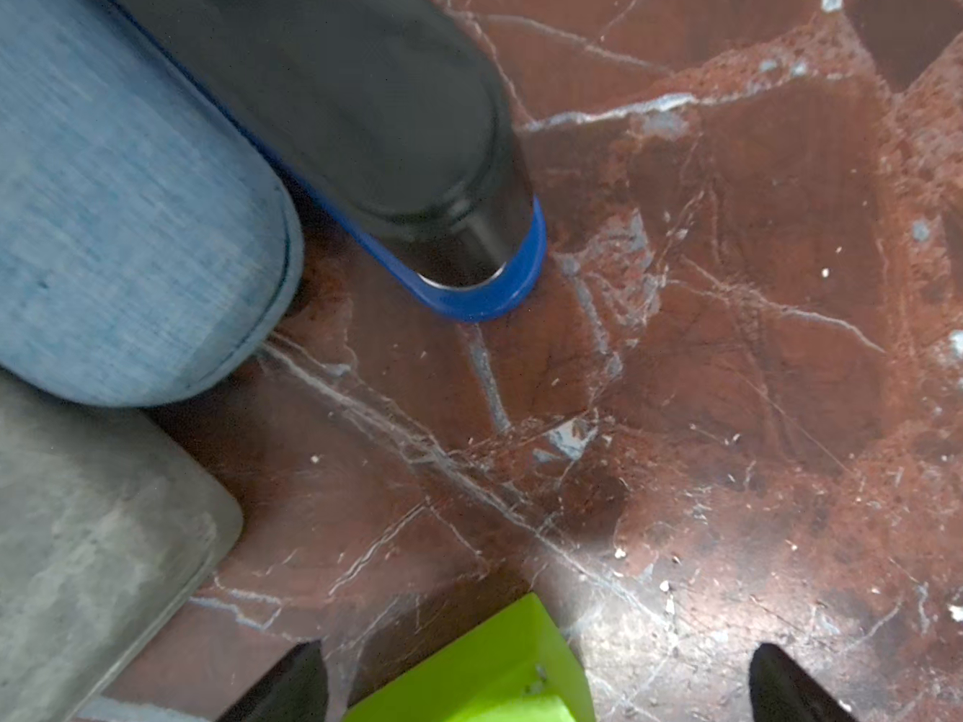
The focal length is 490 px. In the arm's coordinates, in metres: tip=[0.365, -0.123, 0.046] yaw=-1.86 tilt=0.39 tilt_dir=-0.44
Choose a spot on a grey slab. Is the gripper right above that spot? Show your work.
Grey slab: at (4, 552)
Going straight down, the gripper lands at: (533, 618)
Offset right in the image ~ -0.098 m
Offset up in the image ~ 0.025 m
Image right, in the arm's axes = (cos(yaw), sin(yaw)) = (cos(-1.86), sin(-1.86)) = (-0.285, -0.958)
Image up, in the arm's axes = (-sin(yaw), cos(yaw)) = (0.958, -0.285)
Move = offset right * image right + offset up * image up = -0.098 * (-0.285, -0.958) + 0.025 * (0.958, -0.285) = (0.052, 0.087) m
Target = tip + move = (0.365, -0.123) + (0.052, 0.087) = (0.417, -0.036) m
Length of the move = sqrt(0.052**2 + 0.087**2) = 0.101 m
Lined up (within 0.02 m)? 0.101 >= 0.02, so no
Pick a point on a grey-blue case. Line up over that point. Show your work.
Grey-blue case: at (42, 177)
Going straight down, the gripper lands at: (533, 618)
Offset right in the image ~ -0.083 m
Offset up in the image ~ 0.087 m
Image right, in the arm's axes = (cos(yaw), sin(yaw)) = (cos(-1.86), sin(-1.86)) = (-0.285, -0.958)
Image up, in the arm's axes = (-sin(yaw), cos(yaw)) = (0.958, -0.285)
Move = offset right * image right + offset up * image up = -0.083 * (-0.285, -0.958) + 0.087 * (0.958, -0.285) = (0.107, 0.055) m
Target = tip + move = (0.365, -0.123) + (0.107, 0.055) = (0.472, -0.068) m
Length of the move = sqrt(0.107**2 + 0.055**2) = 0.120 m
Lined up already (within 0.02 m)? 0.120 >= 0.02, so no
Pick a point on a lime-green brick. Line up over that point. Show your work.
Lime-green brick: at (460, 715)
Going straight down, the gripper lands at: (533, 618)
Offset right in the image ~ -0.017 m
Offset up in the image ~ -0.014 m
Image right, in the arm's axes = (cos(yaw), sin(yaw)) = (cos(-1.86), sin(-1.86)) = (-0.285, -0.958)
Image up, in the arm's axes = (-sin(yaw), cos(yaw)) = (0.958, -0.285)
Move = offset right * image right + offset up * image up = -0.017 * (-0.285, -0.958) + (-0.014) * (0.958, -0.285) = (-0.009, 0.020) m
Target = tip + move = (0.365, -0.123) + (-0.009, 0.020) = (0.356, -0.103) m
Length of the move = sqrt((-0.009)**2 + 0.020**2) = 0.022 m
Lined up already (within 0.02 m)? 0.022 >= 0.02, so no
